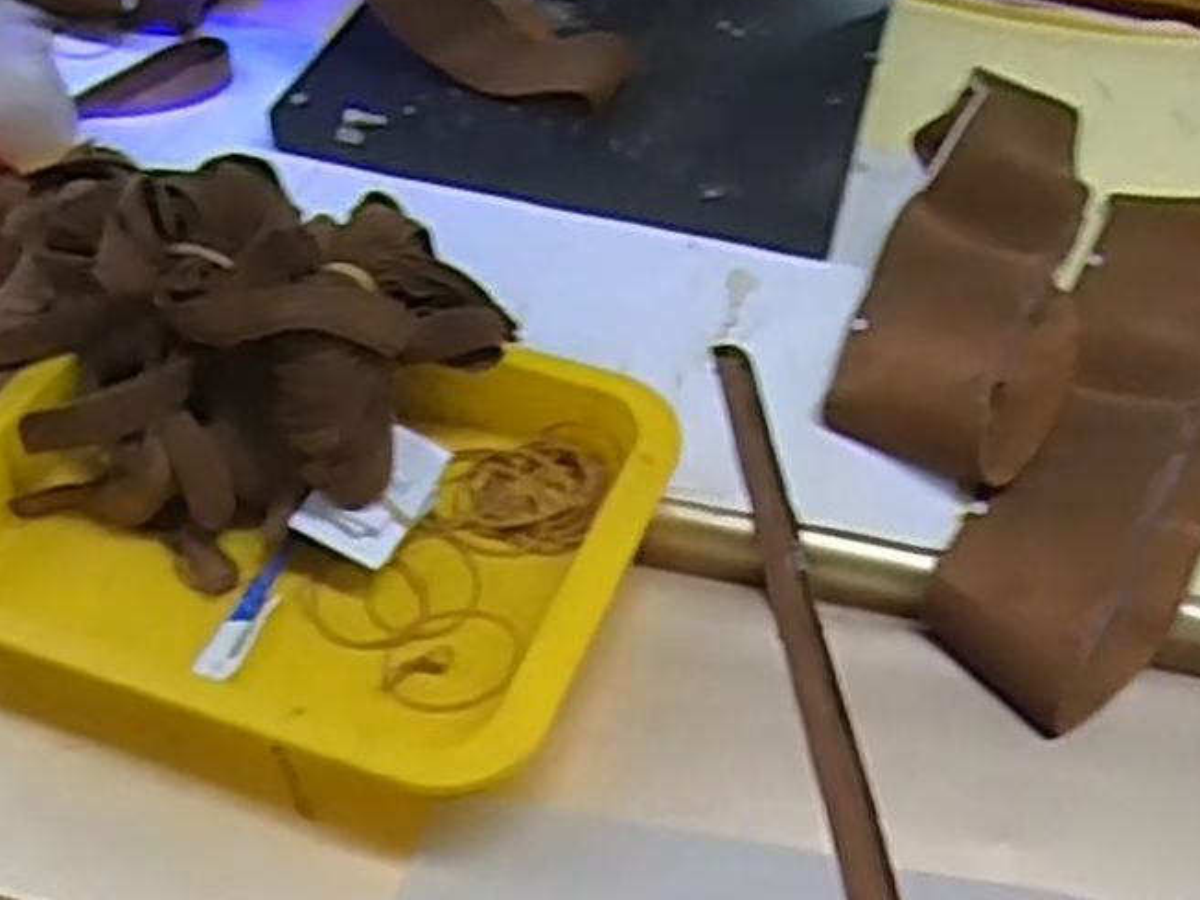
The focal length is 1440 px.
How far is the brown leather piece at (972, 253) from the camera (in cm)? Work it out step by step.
Edge pixels: (1030, 87), (890, 456)
Real span ≈ 19.4 cm
Span in the image = √((1030 − 890)² + (456 − 87)²) = 395 px
Depth = focal length × real span ÷ span in the image = 1440 × 19.4 ÷ 395 = 70.7 cm
